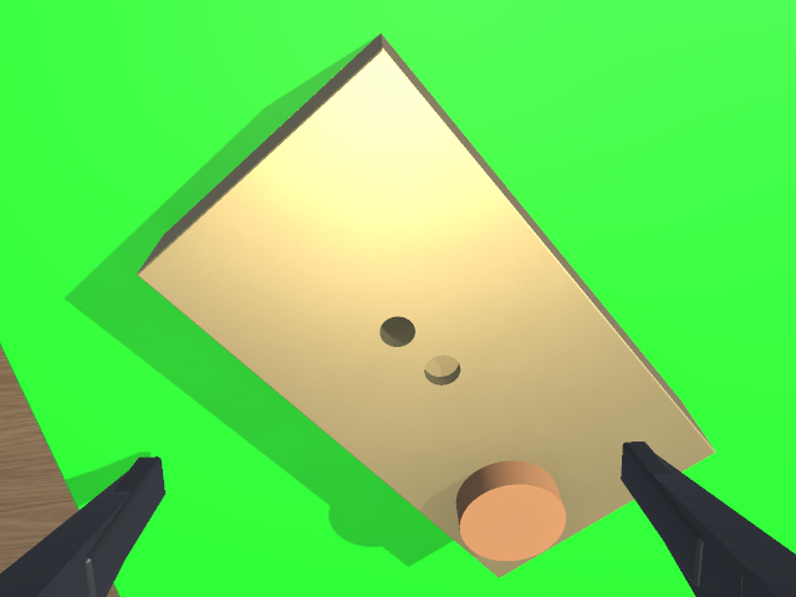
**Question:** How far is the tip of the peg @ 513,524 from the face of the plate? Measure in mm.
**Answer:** roughly 13 mm

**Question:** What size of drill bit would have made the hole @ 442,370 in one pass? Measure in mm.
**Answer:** roughly 13 mm

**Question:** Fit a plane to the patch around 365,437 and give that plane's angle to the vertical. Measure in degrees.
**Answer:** roughly 90 degrees

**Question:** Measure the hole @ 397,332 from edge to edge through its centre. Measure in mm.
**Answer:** roughly 13 mm

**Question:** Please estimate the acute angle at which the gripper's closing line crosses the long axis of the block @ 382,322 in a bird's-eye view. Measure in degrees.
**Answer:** roughly 50 degrees

